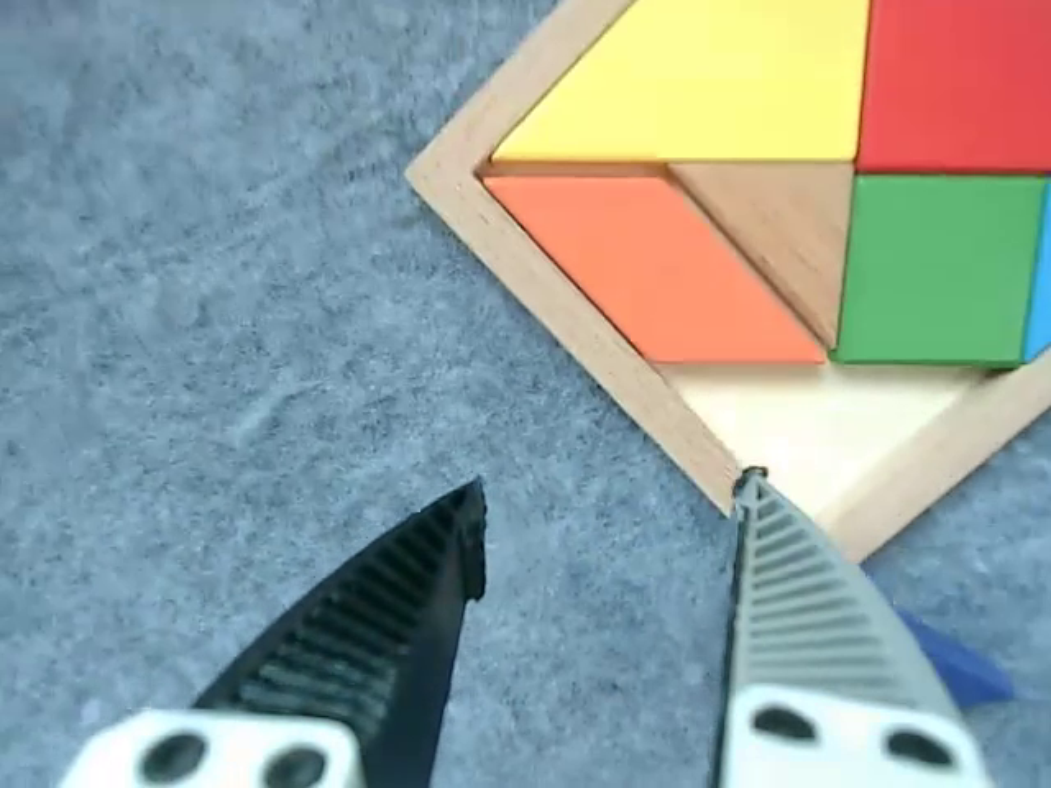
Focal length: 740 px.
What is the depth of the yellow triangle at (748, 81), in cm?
13.5
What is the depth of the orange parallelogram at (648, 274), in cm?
14.3
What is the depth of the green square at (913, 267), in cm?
13.9
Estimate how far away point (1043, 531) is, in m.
0.158
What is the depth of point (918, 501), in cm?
15.1
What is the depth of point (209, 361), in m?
0.163
